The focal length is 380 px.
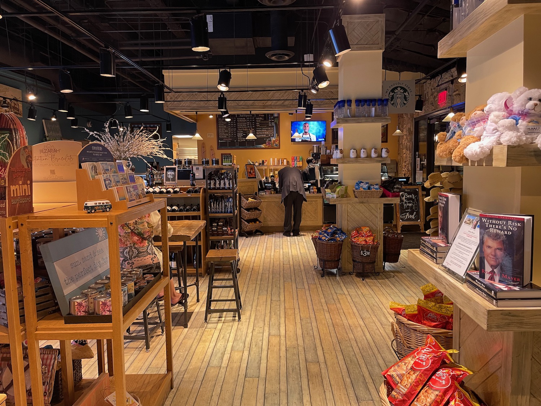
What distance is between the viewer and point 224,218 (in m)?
6.17

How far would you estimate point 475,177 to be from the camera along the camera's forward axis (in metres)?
1.95

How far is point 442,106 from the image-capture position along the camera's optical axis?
32.8 ft

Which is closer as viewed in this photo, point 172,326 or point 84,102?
point 172,326

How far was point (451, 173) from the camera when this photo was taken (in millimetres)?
2127

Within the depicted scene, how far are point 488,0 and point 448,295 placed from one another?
4.00 feet

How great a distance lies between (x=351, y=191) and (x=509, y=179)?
4157 mm

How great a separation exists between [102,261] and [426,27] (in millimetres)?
7990

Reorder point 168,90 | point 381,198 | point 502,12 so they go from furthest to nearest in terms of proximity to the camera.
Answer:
point 168,90, point 381,198, point 502,12

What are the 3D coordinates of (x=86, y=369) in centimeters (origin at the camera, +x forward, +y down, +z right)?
(319, 141, -156)

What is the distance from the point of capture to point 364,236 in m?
5.46

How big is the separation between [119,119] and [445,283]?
53.7ft

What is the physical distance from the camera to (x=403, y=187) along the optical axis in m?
8.62

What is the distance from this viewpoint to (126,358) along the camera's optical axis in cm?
335

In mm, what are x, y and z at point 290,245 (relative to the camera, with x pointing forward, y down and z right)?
(7957, 893, 416)

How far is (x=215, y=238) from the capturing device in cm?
594

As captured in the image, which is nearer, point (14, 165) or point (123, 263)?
point (14, 165)

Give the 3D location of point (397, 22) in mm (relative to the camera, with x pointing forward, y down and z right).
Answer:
(7836, -3751, 2657)

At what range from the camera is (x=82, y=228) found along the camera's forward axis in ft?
7.79

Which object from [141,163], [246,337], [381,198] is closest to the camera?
[246,337]

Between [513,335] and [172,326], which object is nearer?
[513,335]

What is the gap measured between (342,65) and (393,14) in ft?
9.20

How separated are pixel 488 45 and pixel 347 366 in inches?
100
